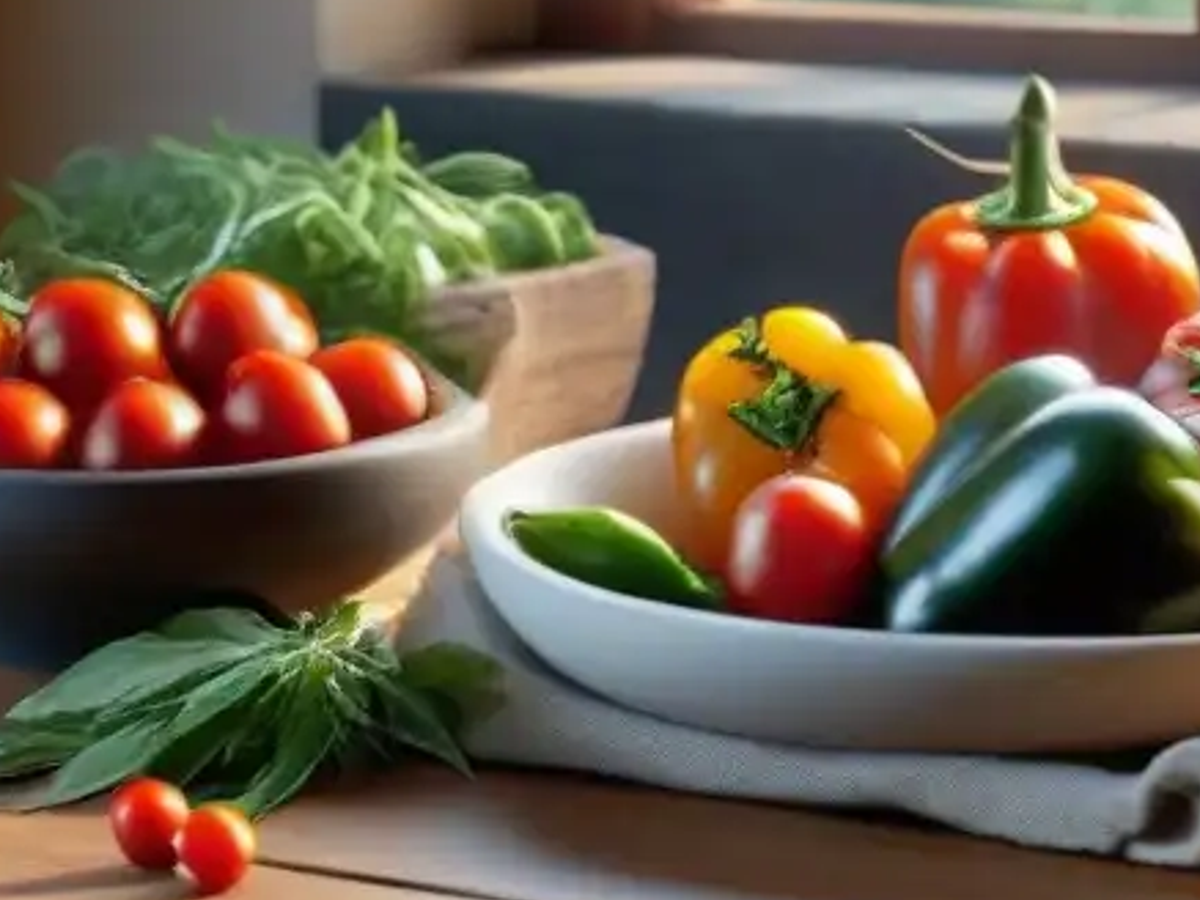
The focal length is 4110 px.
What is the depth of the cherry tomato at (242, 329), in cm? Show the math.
Edges: (171, 364), (306, 305)
Actual size: about 6.4 cm
Size in the image = sqrt((306 - 171)^2 + (364 - 305)^2) = 147 px
Distance from the camera = focal length * actual size / size in the image = 4110 * 6.4 / 147 = 178.9 cm
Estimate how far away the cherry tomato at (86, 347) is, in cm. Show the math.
Edges: (18, 347), (166, 347)
Actual size: about 6.3 cm
Size in the image = 166 - 18 = 148 px
Distance from the camera = focal length * actual size / size in the image = 4110 * 6.3 / 148 = 175.0 cm
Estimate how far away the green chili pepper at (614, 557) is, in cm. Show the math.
Edges: (506, 525), (720, 590)
Actual size: about 8.8 cm
Size in the image = sqrt((720 - 506)^2 + (590 - 525)^2) = 224 px
Distance from the camera = focal length * actual size / size in the image = 4110 * 8.8 / 224 = 161.5 cm
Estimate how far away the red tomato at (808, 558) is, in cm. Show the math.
Edges: (726, 551), (875, 551)
Actual size: about 5.7 cm
Size in the image = 875 - 726 = 149 px
Distance from the camera = focal length * actual size / size in the image = 4110 * 5.7 / 149 = 157.2 cm
